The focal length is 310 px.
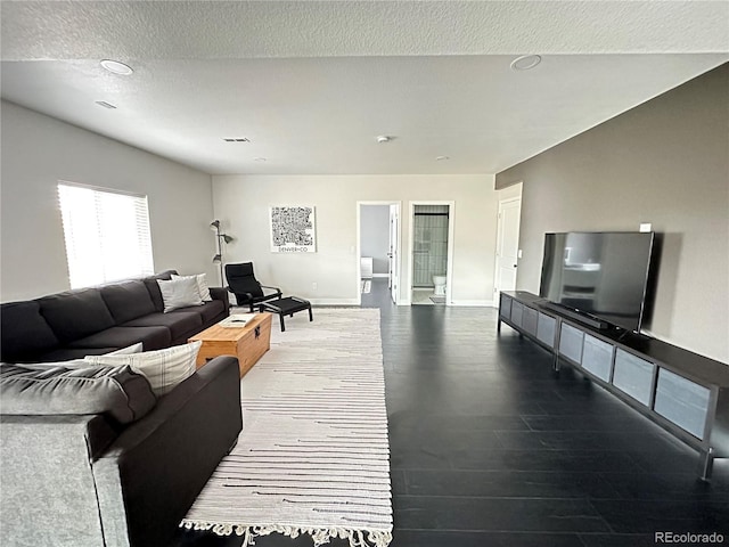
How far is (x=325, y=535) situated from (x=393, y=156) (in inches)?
163

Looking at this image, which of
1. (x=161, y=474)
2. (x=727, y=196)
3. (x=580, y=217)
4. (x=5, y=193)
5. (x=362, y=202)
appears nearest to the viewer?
(x=161, y=474)

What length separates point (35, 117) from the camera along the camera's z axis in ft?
9.09

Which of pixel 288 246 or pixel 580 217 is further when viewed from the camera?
pixel 288 246

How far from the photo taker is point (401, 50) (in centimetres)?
147

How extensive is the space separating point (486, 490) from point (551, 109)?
298cm

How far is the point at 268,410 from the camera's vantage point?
2.40 metres

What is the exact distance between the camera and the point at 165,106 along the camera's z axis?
2.64 metres

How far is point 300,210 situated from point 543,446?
517 centimetres

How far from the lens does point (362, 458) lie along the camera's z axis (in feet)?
6.25

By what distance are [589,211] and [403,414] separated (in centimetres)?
283

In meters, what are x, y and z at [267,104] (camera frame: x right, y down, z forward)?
(-0.82, -1.42, 2.60)

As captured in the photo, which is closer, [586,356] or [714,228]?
[714,228]

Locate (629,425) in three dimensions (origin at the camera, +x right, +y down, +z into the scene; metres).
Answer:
(1.93, 1.11, 2.26)

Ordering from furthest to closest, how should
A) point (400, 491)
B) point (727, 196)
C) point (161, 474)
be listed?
1. point (727, 196)
2. point (400, 491)
3. point (161, 474)

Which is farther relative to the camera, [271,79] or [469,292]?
[469,292]

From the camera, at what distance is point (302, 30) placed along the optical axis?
1.34 m

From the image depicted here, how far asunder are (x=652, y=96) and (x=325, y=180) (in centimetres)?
458

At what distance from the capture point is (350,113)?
9.11 ft

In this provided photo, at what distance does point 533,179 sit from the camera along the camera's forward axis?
442 cm

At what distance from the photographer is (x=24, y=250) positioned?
107 inches

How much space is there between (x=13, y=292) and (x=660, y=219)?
5.36m

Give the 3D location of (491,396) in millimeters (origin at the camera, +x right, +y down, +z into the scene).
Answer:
(1086, 1047, 2652)
